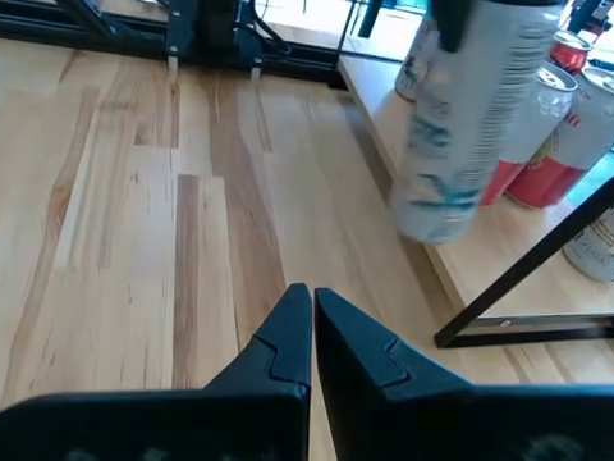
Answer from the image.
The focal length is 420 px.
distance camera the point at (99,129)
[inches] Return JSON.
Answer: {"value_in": 15.9}
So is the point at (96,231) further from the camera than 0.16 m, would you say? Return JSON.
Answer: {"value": true}
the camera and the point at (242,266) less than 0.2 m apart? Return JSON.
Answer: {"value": false}
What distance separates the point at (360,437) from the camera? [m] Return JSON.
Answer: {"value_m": 0.067}
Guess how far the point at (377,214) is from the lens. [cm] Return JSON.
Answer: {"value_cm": 43.0}
